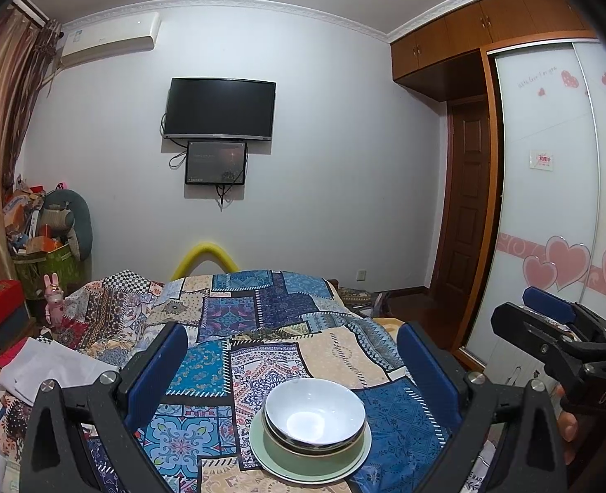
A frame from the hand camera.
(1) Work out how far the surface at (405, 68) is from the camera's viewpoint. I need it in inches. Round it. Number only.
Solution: 65
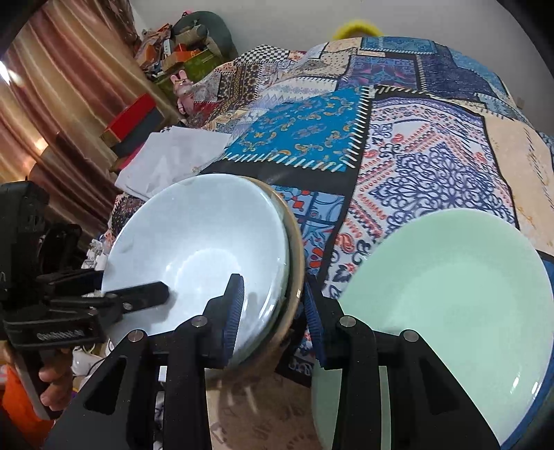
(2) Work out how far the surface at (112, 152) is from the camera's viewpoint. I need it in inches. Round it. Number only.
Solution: 43
